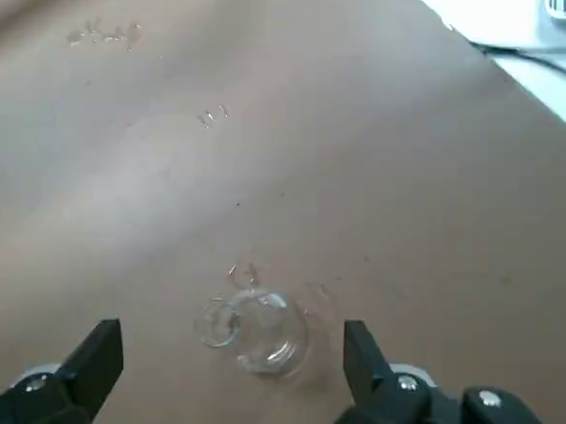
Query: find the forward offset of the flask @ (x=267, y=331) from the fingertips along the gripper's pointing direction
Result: 23.6 centimetres
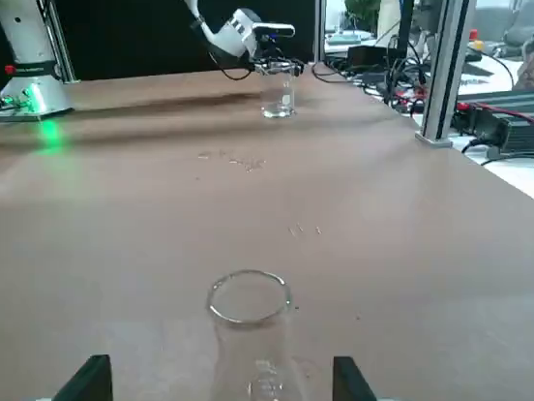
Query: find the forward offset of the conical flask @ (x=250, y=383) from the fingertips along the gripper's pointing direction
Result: 12.4 centimetres
